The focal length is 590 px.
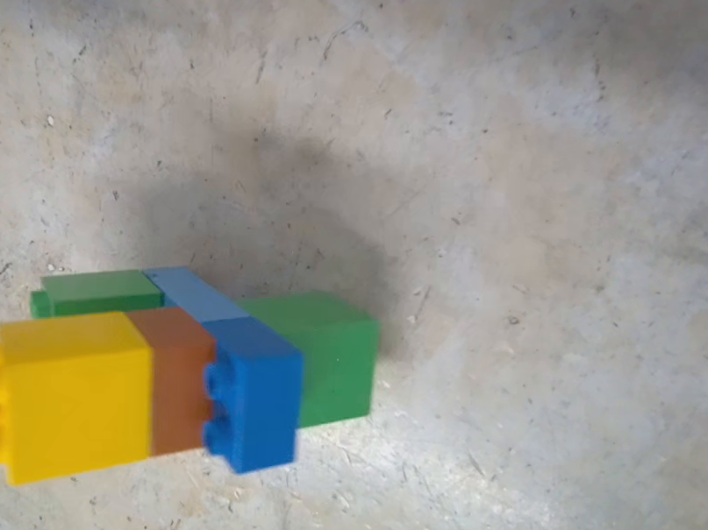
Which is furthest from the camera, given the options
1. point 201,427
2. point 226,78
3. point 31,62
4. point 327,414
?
point 31,62

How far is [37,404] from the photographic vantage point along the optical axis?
5.21 inches

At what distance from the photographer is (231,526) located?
0.266m

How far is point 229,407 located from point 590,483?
0.130m

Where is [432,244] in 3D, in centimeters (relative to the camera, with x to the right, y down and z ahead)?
(2.5, -0.7, 21.6)

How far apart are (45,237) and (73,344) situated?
0.150 m

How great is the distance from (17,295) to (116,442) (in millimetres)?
171

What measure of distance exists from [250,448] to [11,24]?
0.715 feet

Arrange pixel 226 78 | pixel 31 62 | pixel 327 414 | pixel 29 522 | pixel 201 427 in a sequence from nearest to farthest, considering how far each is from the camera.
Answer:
pixel 201 427 < pixel 327 414 < pixel 226 78 < pixel 31 62 < pixel 29 522

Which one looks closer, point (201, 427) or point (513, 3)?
point (201, 427)

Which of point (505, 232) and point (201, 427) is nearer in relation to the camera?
point (201, 427)

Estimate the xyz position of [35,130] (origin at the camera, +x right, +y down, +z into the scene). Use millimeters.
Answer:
(-150, -59, 251)

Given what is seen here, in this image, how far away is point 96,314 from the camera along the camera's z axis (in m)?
0.156

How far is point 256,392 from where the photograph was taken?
148 millimetres

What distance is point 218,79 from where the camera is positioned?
22.3cm

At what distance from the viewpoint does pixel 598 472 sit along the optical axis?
219 millimetres

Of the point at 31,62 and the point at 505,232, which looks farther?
the point at 31,62

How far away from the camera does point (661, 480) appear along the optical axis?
21.5 cm

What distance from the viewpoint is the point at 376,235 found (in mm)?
220

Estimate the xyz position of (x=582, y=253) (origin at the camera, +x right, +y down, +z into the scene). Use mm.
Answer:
(68, -4, 205)

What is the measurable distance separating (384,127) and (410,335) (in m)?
0.070

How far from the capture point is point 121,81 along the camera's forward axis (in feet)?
0.768

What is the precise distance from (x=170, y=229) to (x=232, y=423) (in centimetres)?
11.3
